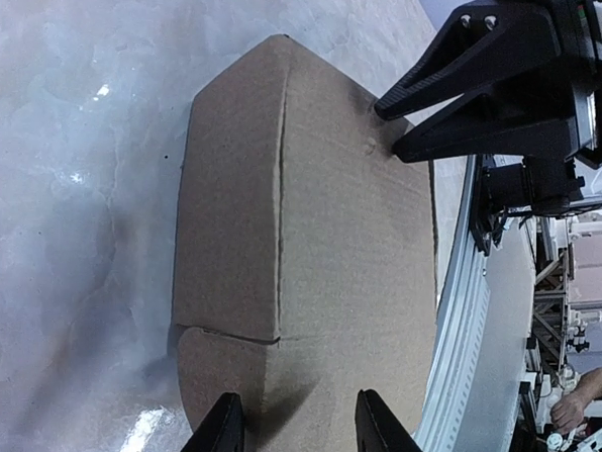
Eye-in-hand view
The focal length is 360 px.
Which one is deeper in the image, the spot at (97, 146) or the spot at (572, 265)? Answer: spot at (572, 265)
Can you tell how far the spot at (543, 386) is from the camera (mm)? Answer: 785
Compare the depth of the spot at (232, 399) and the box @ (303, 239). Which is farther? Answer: box @ (303, 239)
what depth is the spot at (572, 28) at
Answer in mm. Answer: 94
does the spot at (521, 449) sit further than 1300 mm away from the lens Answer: nope
